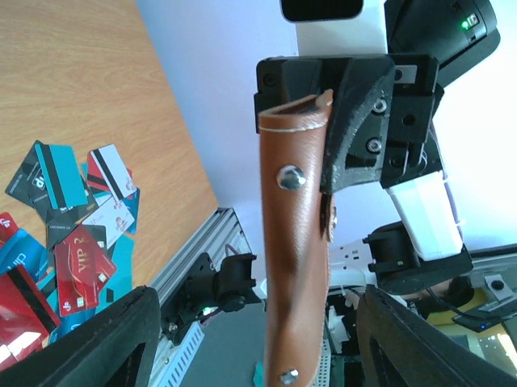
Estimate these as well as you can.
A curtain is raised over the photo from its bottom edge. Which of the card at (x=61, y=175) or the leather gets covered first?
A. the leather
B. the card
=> A
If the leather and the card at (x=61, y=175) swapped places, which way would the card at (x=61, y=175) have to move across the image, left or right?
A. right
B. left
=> A
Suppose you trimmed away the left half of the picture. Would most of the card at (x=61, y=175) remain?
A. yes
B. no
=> B
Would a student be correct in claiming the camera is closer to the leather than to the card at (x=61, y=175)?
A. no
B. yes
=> B
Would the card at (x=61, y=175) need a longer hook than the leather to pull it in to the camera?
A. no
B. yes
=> B
